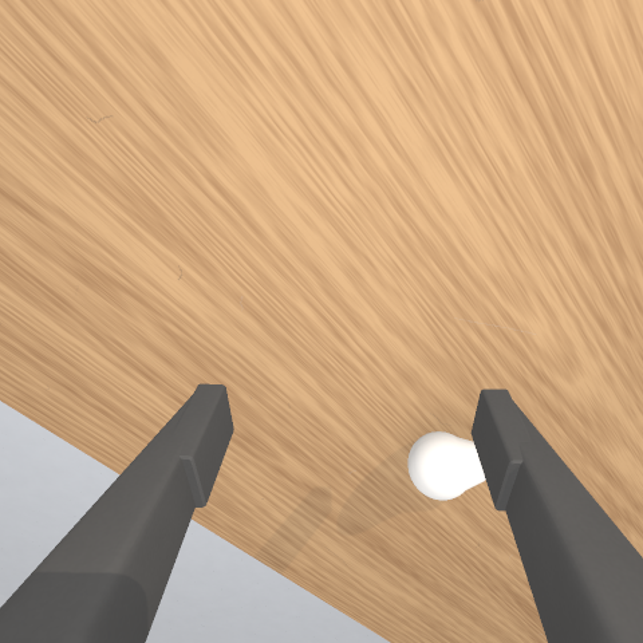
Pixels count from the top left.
### Approach-axis distance from fingertips to the point at (406, 610), please. Round it. Use a full sentence.
Depth-wise, along the approach, the point at (406, 610) lies in front of the fingers by 0.03 m.

### Camera view: the bulb at (444, 465) left or right of the gripper? Use a full sentence.
The bulb at (444, 465) lies to the gripper's right.

### what's the in-plane offset to the point at (406, 610) from the tool tip's line
Round it. Use a full sentence.
Relative to where the gripper currently aims, the point at (406, 610) lies 0.03 m to the right and 0.19 m down.

### Based on the hand-eye camera, up or down to aim at the bulb at (444, 465)? Use a full sentence.
In my own camera frame, to point at the bulb at (444, 465) I have to go down.

### Would the bulb at (444, 465) remain out ahead of the end effector after it moves 0.032 m forward? True or false?
false

